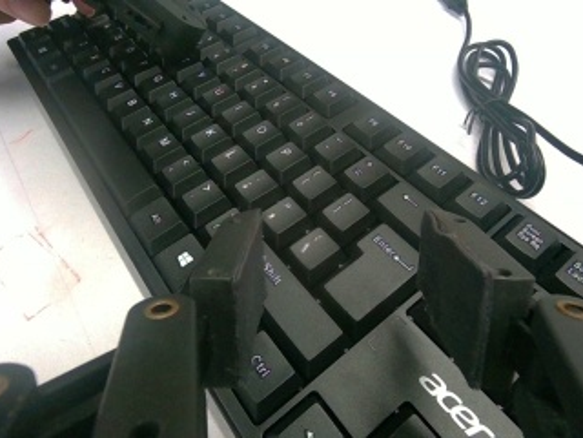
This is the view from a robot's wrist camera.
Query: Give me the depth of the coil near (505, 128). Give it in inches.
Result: I'd say 7.1 in.
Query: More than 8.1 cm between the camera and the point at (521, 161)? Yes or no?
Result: yes
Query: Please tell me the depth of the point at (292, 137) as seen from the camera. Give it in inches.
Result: Around 7.0 in.
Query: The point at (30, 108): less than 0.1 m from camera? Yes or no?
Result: no
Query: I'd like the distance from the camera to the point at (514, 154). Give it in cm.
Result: The depth is 17.6 cm.
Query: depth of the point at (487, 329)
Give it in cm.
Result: 7.1 cm, roughly.
